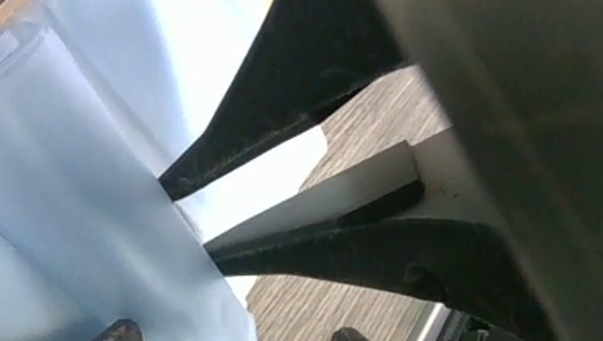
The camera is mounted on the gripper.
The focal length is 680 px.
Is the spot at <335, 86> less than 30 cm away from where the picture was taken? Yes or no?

Yes

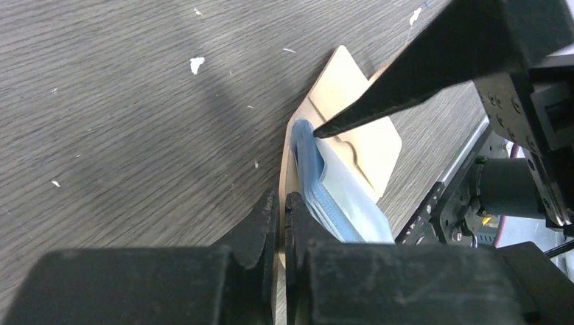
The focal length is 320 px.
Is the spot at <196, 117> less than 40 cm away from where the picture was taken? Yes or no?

Yes

